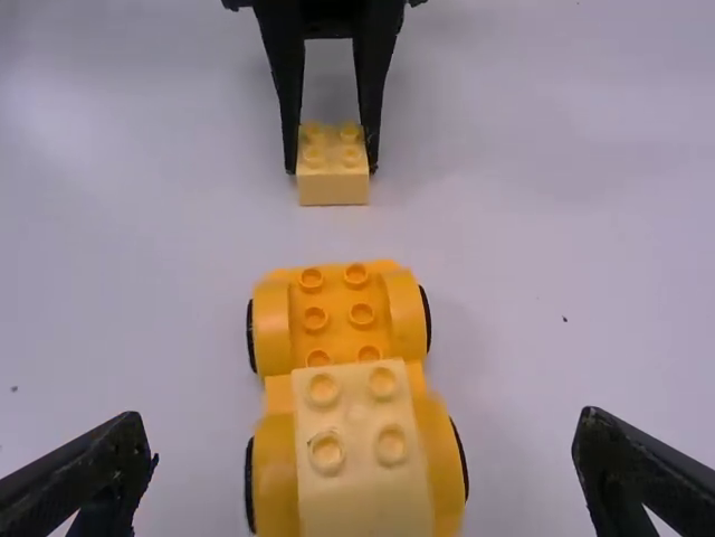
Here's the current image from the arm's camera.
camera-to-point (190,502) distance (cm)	13
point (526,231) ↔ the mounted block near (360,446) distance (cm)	14
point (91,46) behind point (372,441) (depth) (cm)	17
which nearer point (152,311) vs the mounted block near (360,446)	mounted block near (360,446)
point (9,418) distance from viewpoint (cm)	14
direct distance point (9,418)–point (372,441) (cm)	13
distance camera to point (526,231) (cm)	20
